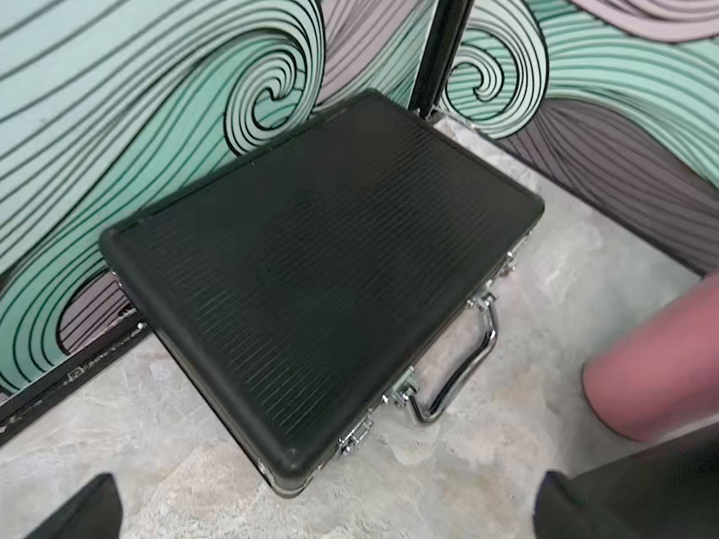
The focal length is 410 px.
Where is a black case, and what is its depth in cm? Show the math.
Position in the image: (299, 271)
Edges: (215, 172), (419, 354)
Apparent size = sqrt((419 - 215)^2 + (354 - 172)^2) = 273 px
Real size: about 20.0 cm
Distance from the camera = focal length * real size / apparent size = 410 * 20.0 / 273 = 30.0 cm
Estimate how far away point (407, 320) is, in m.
0.275
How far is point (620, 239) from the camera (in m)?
0.431
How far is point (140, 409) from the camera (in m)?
0.285
